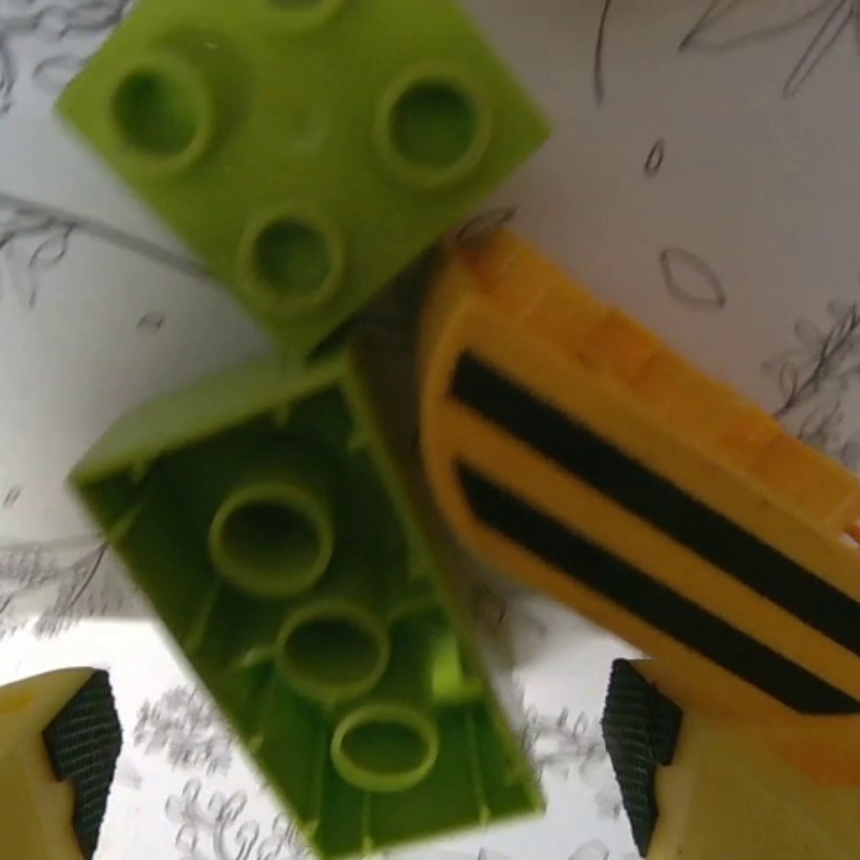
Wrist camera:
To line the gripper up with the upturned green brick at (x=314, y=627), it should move 0.6 centimetres left and 1.4 centimetres up.
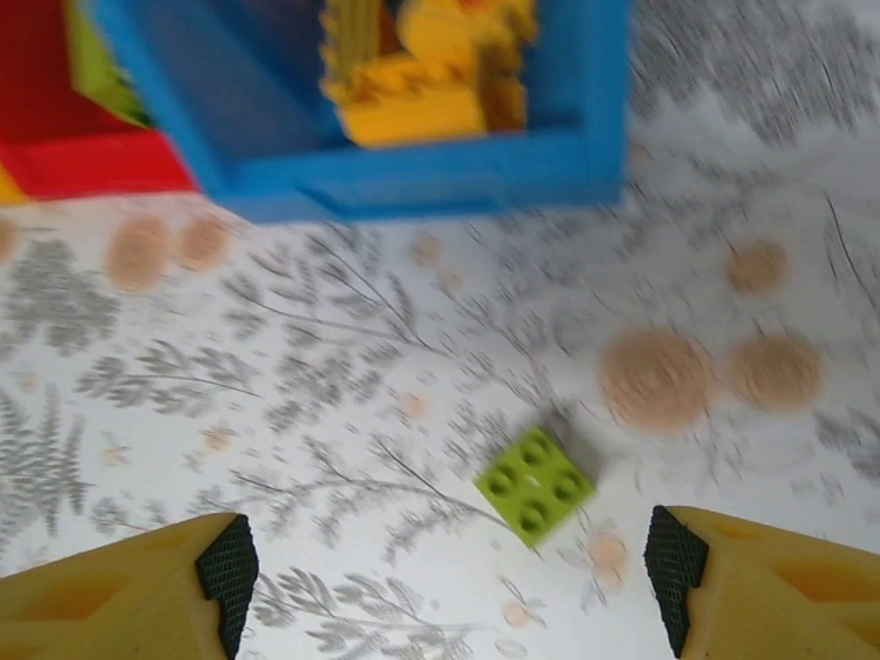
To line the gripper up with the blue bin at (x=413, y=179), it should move 1.1 centimetres left and 4.1 centimetres up.
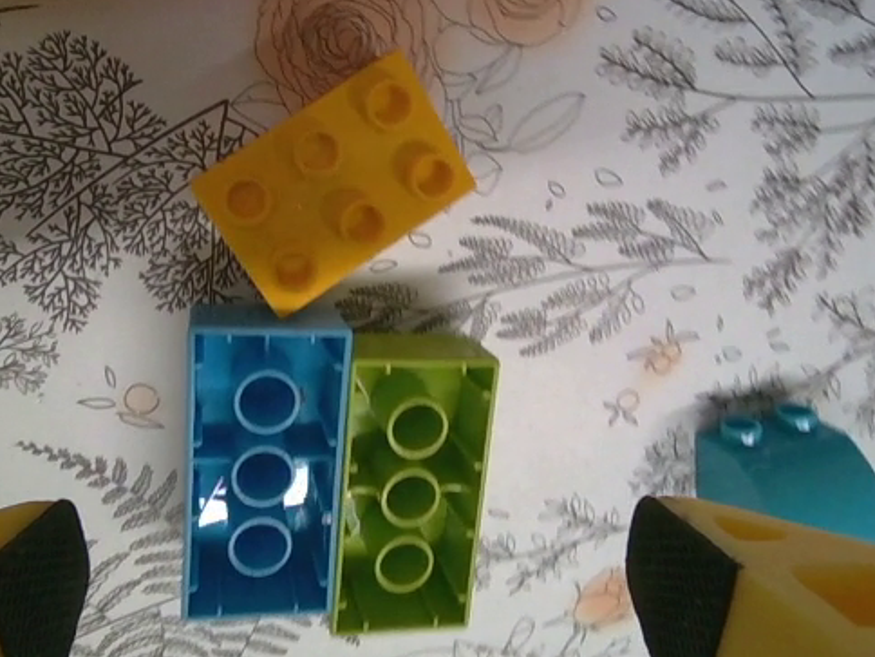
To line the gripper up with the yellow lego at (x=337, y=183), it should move 0.3 centimetres left and 2.8 centimetres up.
